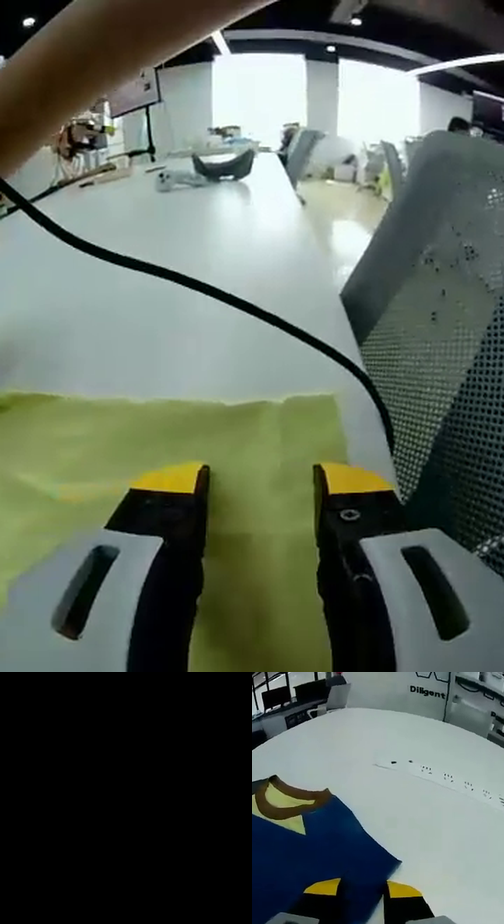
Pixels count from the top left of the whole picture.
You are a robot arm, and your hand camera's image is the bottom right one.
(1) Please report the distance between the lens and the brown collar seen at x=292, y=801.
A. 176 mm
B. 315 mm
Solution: A
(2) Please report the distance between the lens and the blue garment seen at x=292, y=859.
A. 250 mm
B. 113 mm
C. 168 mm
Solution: B
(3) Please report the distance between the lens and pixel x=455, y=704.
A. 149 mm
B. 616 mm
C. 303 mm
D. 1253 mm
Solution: D
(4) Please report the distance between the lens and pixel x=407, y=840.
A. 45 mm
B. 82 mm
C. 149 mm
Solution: C
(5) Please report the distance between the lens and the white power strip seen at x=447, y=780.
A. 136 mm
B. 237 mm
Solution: B
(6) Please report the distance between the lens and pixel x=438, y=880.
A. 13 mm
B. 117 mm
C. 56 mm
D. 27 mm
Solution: B
